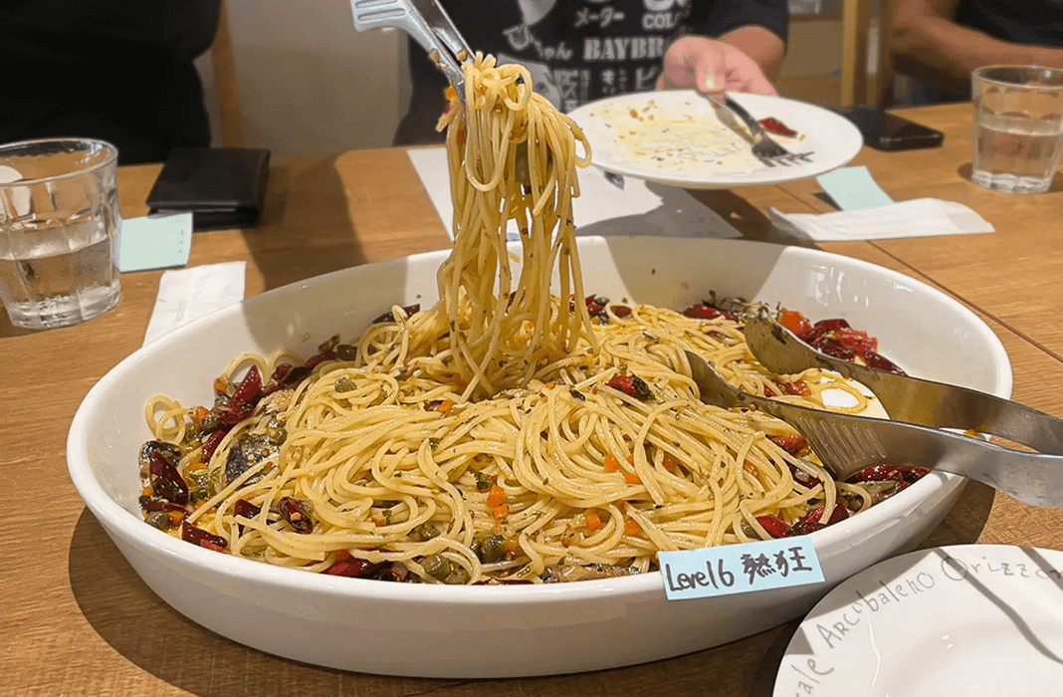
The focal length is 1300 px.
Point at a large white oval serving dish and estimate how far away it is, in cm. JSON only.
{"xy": [532, 607], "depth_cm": 54.2}
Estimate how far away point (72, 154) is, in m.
0.933
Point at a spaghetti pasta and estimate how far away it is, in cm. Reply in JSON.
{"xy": [493, 406], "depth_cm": 69.1}
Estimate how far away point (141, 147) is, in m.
1.288
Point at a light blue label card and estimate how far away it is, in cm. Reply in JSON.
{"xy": [740, 568], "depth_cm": 55.8}
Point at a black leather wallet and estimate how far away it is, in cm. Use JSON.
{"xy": [213, 185], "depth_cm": 104.3}
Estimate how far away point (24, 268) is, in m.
0.854
